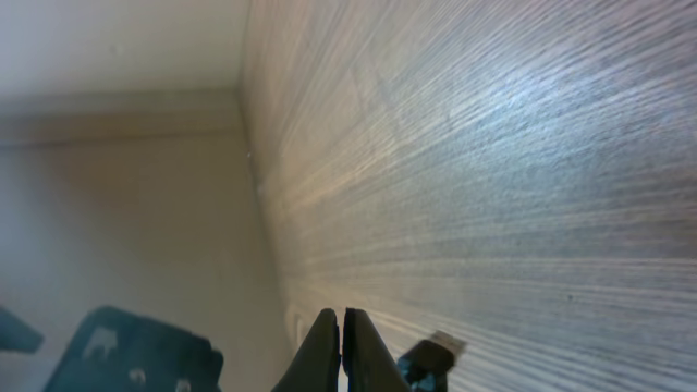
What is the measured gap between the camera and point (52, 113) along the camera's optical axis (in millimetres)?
771

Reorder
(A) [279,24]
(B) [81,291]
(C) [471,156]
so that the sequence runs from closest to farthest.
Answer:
1. (C) [471,156]
2. (A) [279,24]
3. (B) [81,291]

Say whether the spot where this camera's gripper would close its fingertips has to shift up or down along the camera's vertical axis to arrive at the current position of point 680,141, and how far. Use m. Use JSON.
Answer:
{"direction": "up", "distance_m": 0.054}

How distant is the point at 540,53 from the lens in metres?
0.16

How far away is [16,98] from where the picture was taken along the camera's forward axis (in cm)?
73.8

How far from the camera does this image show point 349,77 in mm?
334

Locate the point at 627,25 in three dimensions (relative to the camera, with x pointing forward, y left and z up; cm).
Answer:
(12.8, -10.4, 6.2)

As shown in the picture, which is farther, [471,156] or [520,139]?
[471,156]

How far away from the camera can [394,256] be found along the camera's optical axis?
31.3 cm

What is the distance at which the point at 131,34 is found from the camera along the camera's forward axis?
638mm

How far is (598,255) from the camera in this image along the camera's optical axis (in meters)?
0.15

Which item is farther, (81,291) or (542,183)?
(81,291)

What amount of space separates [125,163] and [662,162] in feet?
3.00

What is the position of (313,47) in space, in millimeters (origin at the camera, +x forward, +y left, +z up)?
(402, 36, 169)

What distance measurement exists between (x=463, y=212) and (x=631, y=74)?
11.4cm

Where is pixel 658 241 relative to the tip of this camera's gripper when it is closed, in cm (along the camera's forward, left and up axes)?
(3.6, -11.8, 1.8)

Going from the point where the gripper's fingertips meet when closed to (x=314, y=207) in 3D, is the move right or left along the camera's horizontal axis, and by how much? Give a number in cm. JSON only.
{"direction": "left", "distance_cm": 4.3}

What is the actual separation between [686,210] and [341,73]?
285 mm

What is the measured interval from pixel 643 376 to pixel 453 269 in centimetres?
11.2

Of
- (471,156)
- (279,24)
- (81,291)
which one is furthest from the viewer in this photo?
(81,291)

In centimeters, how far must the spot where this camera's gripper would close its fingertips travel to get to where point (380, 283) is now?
26.1

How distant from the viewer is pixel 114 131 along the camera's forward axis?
31.67 inches

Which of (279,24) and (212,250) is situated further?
(212,250)

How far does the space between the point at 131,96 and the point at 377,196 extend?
2.516 feet

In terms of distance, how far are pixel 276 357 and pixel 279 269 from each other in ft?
0.74

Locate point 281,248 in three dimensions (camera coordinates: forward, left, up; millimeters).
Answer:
(744, 133, -113)

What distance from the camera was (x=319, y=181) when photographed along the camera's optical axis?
45.5cm
